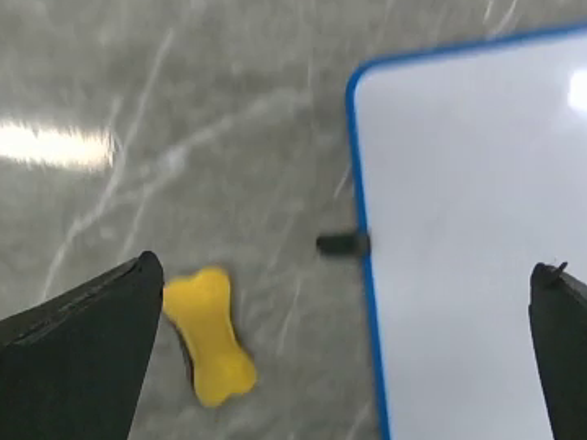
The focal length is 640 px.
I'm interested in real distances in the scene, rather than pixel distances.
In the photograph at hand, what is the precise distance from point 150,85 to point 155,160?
0.04 metres

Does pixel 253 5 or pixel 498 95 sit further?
pixel 253 5

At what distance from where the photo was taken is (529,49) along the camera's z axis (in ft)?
1.12

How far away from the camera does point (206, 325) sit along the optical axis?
1.191ft

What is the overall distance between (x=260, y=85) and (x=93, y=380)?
0.29 metres

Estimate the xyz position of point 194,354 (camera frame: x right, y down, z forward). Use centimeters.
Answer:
(-5.3, 7.4, 36.2)

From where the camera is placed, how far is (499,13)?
43.9 cm

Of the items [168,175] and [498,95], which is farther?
[168,175]

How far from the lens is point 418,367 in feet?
1.23

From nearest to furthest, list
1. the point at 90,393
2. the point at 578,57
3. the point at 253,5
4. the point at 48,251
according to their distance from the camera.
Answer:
1. the point at 90,393
2. the point at 578,57
3. the point at 48,251
4. the point at 253,5

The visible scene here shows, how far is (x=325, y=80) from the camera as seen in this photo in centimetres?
40.3

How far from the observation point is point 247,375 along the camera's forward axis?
36.9 centimetres

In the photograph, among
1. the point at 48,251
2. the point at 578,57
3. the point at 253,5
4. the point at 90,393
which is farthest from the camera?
the point at 253,5

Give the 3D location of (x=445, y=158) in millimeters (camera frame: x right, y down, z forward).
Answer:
(88, -35, 361)

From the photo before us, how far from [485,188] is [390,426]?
0.15 metres

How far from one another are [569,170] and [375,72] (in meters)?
0.13

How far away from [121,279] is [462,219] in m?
0.26

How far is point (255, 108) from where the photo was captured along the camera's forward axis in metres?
0.39

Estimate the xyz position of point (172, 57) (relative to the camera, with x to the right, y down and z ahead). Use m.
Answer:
(-0.070, -0.095, 0.380)

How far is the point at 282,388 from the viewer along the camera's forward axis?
393 mm

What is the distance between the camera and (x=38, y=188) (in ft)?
1.18

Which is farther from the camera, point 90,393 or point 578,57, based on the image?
point 578,57

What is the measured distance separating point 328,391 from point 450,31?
0.25 meters
